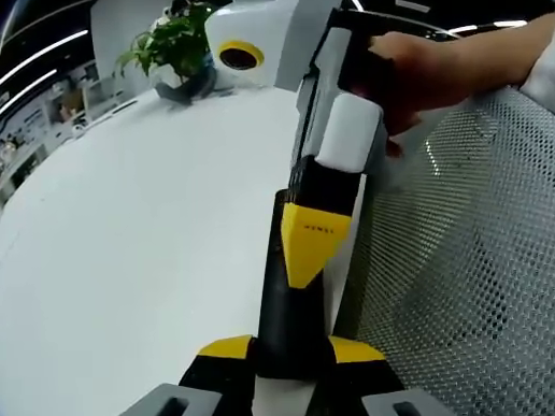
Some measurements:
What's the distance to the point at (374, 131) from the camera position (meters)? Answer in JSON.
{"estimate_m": 0.08}

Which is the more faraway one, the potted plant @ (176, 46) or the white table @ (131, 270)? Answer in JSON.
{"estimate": "potted plant"}

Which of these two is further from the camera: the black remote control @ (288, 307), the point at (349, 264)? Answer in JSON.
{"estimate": "point at (349, 264)"}

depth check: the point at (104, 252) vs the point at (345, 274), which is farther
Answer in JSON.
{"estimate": "point at (104, 252)"}

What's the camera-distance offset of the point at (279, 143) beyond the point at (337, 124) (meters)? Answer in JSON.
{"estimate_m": 0.22}

